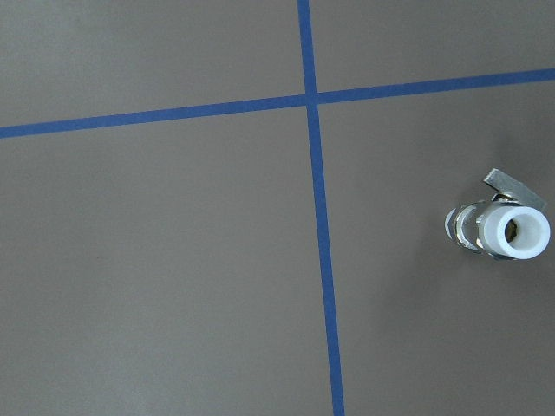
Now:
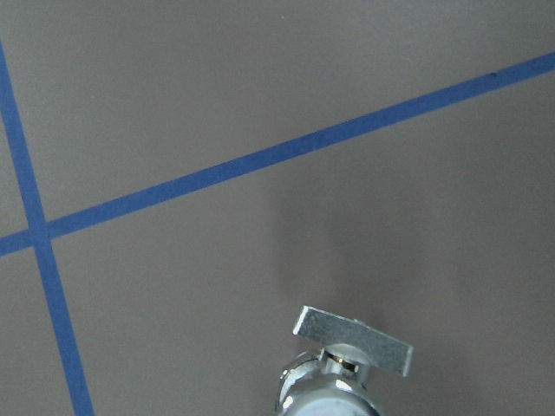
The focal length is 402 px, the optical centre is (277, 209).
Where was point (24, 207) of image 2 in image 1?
[304, 80]
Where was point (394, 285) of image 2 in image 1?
[525, 179]
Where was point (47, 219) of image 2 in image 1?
[317, 91]
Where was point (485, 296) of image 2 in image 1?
out of view
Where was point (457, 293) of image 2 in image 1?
out of view
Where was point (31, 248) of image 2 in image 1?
[305, 107]
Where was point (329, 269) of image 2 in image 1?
[488, 160]
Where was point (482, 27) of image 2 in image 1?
out of view
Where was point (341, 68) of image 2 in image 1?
[530, 32]
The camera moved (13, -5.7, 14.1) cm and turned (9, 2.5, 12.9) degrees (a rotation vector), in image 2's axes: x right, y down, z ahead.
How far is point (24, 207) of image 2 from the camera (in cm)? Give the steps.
Match in image 1: (304, 80)
Lens distortion: small
With the camera's turn undone = (304, 80) rotated by (-9, -2.5, -12.9) degrees = (264, 146)
Parallax in x = 264 - 24 = 240 px
Pixels from centre = 264 - 277 = -13 px
Depth = (focal length * move right - pixels from centre * move ahead) / parallax = (402 * 13 - (-13) * 14.1) / 240 = (5226 - (-183.3)) / 240 = 5409.3 / 240 = 22.5 cm
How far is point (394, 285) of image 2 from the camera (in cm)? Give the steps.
Match in image 1: (525, 179)
Lens distortion: small
With the camera's turn undone = (525, 179) rotated by (-9, -2.5, -12.9) degrees = (494, 191)
Parallax in x = 494 - 394 = 100 px
Pixels from centre = 494 - 277 = 217 px
Depth = (focal length * move right - pixels from centre * move ahead) / parallax = (402 * 13 - 217 * 14.1) / 100 = (5226 - 3059.7) / 100 = 2166.3 / 100 = 21.7 cm
